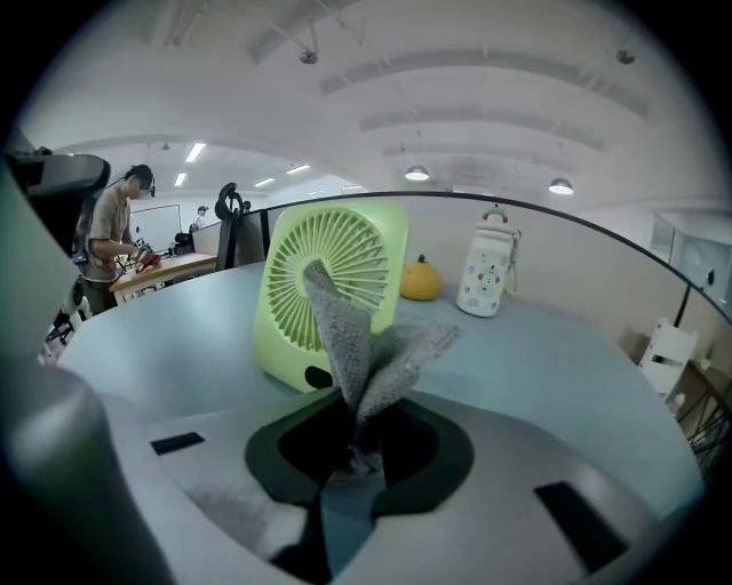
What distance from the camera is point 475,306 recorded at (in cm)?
26.7

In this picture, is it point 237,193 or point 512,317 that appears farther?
point 237,193

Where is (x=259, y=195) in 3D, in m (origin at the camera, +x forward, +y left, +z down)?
(5.250, 3.970, -3.787)

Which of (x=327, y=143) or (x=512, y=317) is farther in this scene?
(x=327, y=143)

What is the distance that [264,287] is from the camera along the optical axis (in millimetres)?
151

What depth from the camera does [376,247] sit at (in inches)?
4.52

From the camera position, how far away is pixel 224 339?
18.1cm

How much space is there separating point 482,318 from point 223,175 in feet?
20.729

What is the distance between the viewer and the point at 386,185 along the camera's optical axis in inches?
200.84

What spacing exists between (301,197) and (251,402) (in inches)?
264.56

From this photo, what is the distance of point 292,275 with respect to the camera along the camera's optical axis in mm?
140

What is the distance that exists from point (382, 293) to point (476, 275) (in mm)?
227

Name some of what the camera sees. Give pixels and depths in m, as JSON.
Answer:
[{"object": "grey cloth", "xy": [357, 338], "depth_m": 0.076}]

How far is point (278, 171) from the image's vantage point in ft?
13.835

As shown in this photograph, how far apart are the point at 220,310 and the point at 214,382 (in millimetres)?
190

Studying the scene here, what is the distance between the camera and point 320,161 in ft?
9.034

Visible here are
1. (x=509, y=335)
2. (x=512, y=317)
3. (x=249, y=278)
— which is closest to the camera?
(x=509, y=335)

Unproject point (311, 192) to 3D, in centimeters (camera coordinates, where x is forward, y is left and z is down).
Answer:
(515.1, 183.7, -356.0)
